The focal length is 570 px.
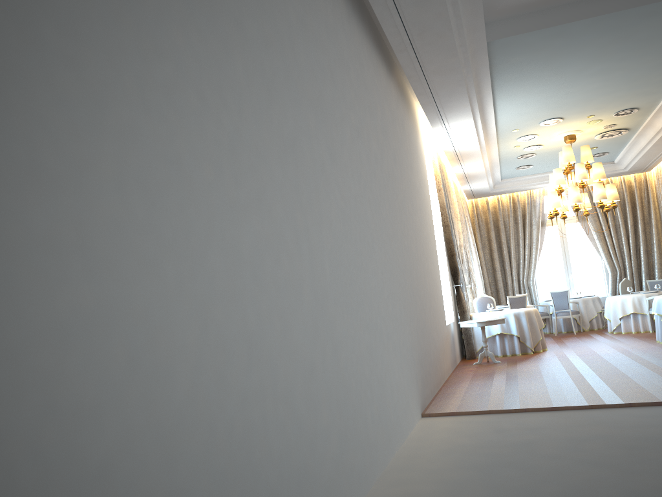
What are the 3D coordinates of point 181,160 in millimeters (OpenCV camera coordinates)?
(-570, -334, 2183)

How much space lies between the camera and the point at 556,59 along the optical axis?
7921 mm

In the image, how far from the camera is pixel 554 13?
22.7 feet

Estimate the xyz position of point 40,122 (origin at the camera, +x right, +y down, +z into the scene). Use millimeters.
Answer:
(-772, -334, 1523)

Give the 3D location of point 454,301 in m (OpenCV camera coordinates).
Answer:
(2.48, 1.06, 11.51)

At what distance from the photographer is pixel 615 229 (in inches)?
631

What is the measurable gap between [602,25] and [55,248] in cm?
738

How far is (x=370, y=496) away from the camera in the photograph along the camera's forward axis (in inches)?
152

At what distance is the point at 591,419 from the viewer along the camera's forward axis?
17.6 ft

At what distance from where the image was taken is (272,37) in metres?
3.34

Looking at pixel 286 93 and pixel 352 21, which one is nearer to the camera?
pixel 286 93

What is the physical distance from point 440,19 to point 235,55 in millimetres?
3743

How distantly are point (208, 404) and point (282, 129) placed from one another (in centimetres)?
172

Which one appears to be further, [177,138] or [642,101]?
[642,101]

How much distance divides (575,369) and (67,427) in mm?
8086

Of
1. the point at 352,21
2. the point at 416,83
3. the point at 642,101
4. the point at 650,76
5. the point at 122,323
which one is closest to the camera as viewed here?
the point at 122,323

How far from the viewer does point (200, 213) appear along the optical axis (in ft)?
7.43

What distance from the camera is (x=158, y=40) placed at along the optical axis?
2141mm

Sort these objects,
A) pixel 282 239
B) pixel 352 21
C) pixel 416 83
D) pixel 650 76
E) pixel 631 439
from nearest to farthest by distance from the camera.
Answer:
pixel 282 239 < pixel 631 439 < pixel 352 21 < pixel 416 83 < pixel 650 76

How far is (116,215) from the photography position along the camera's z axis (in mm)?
1773

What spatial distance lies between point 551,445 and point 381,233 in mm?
2350

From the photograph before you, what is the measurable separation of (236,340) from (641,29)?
723 cm

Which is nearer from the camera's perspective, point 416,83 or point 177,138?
point 177,138
